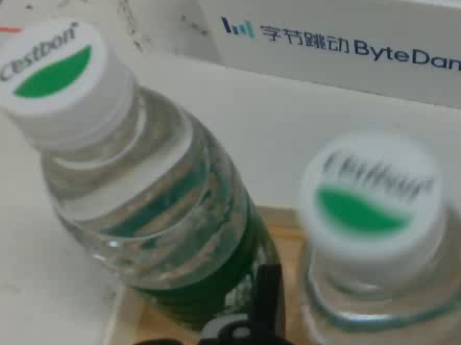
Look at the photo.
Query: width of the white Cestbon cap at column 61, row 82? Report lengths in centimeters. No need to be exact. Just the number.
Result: 3
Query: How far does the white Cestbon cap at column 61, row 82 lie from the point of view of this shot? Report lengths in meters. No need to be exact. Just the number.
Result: 0.16
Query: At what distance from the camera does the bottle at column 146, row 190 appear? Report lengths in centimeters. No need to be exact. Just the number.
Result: 19
